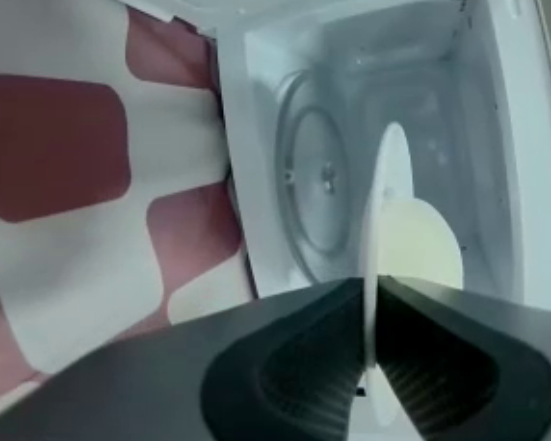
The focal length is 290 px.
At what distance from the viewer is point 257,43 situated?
0.677ft

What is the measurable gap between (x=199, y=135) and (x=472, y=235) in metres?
0.390

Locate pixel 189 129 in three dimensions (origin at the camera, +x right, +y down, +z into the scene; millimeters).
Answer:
(-68, -66, 221)

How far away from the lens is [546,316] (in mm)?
58

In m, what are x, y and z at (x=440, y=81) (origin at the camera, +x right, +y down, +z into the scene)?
(0.225, -0.187, 0.327)

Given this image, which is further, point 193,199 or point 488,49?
point 193,199

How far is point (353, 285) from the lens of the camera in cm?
10.6

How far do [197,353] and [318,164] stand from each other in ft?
0.853

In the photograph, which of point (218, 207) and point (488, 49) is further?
point (218, 207)

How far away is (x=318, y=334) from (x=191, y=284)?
15.2 centimetres

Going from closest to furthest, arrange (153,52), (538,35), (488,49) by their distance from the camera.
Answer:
1. (538,35)
2. (488,49)
3. (153,52)

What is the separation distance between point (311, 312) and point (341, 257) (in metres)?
0.270

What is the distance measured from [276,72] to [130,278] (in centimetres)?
18.7

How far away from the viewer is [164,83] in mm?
197

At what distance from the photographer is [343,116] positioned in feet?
1.235

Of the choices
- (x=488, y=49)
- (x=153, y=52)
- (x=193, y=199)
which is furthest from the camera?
(x=193, y=199)

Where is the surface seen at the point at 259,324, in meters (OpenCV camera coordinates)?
(-0.005, 0.029, 0.085)

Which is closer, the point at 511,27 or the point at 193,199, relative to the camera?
the point at 511,27

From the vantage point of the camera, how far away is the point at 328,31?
0.826ft

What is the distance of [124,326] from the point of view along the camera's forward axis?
0.571 ft

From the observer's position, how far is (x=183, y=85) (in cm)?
21.2

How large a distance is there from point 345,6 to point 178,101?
141 mm

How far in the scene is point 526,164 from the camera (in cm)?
13.1
